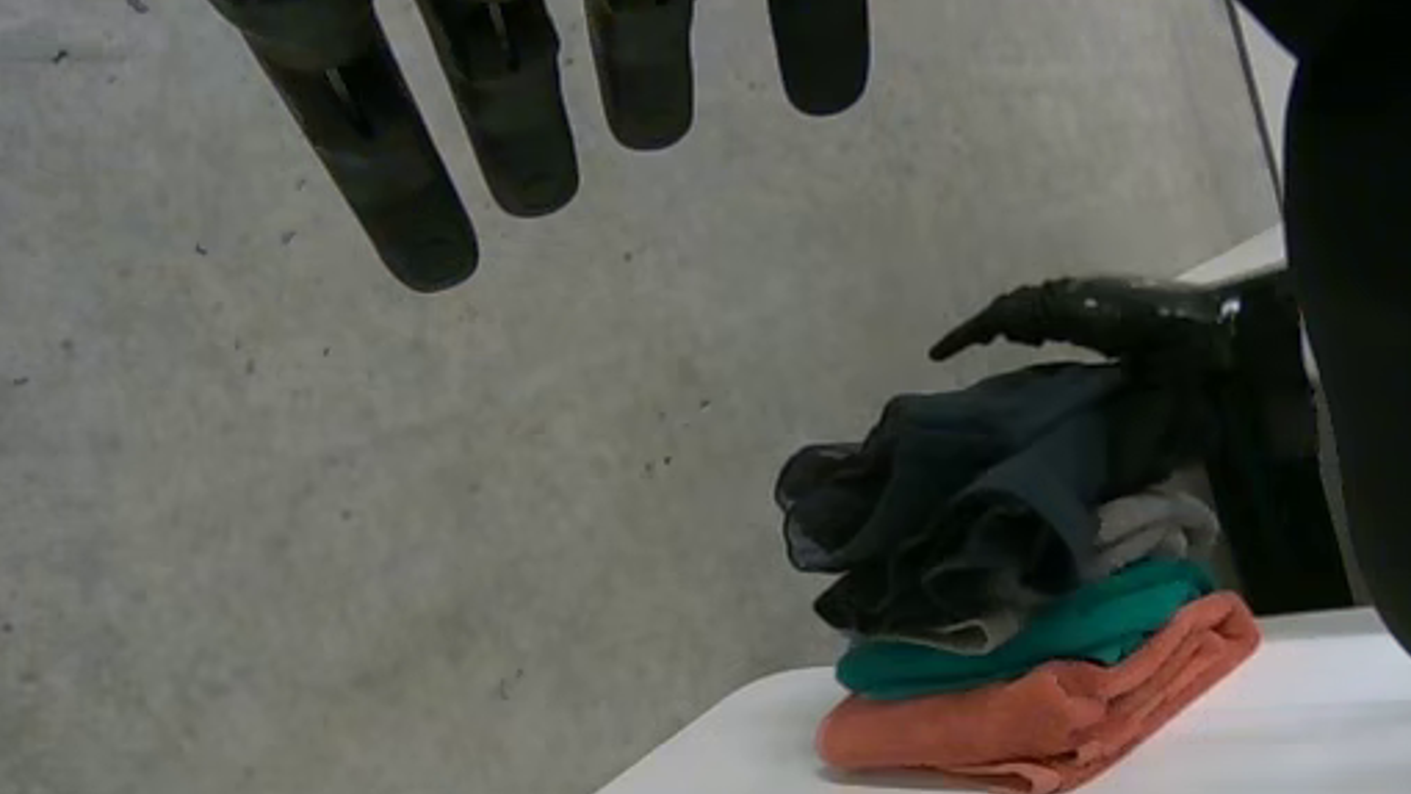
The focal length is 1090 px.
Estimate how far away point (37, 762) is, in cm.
56.4
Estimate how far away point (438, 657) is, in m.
0.748
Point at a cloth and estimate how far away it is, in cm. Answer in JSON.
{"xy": [1030, 737], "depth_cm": 56.0}
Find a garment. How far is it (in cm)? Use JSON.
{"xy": [1171, 524], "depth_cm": 61.2}
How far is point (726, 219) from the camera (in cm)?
103.8
